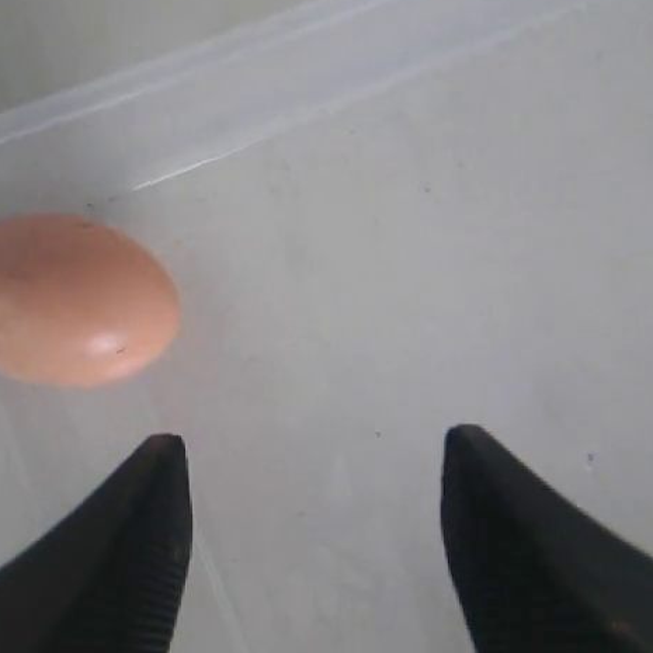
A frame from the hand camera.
> If the gripper were to line up with the egg, would it shift left or right?
Left.
> Quick check: fingertips to the egg, along the approach axis, how far?
About 4.7 centimeters.
> In the wrist-mounted camera's frame, is an up or a down shift needed to point at the egg?
Up.
